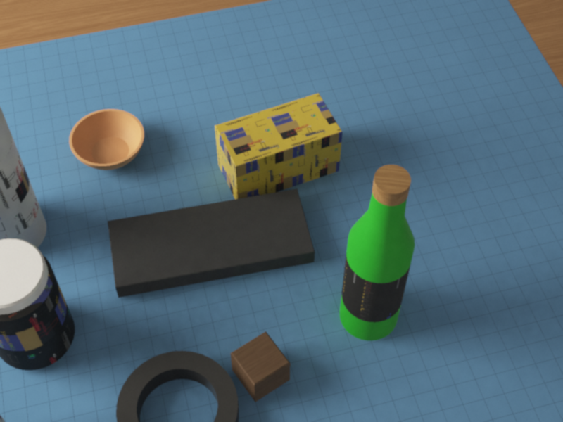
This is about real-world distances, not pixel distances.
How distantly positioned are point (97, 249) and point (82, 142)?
14.4 centimetres

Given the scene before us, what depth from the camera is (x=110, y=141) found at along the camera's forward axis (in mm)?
1015

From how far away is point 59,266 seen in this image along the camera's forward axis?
920mm

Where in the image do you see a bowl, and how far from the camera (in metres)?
(107, 138), 1.017 metres

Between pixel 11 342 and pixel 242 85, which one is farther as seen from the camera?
pixel 242 85

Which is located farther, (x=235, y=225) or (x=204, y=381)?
(x=235, y=225)

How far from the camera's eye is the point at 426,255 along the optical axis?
0.929 m

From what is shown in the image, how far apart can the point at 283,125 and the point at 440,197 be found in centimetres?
19.7

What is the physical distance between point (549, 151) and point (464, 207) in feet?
0.451

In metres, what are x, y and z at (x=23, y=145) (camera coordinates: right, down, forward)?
(-0.305, -0.078, 1.017)

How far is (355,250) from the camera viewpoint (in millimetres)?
761

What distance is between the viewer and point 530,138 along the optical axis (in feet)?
3.358

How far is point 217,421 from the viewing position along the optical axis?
0.795 metres

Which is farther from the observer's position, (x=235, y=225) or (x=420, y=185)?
(x=420, y=185)

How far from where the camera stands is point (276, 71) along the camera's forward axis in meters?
1.087

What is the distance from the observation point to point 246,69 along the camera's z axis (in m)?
1.089

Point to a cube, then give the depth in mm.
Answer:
[260,366], 809 mm

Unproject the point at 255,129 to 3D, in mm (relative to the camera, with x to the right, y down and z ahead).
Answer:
(-28, -90, 939)

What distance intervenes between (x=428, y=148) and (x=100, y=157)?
1.261 ft
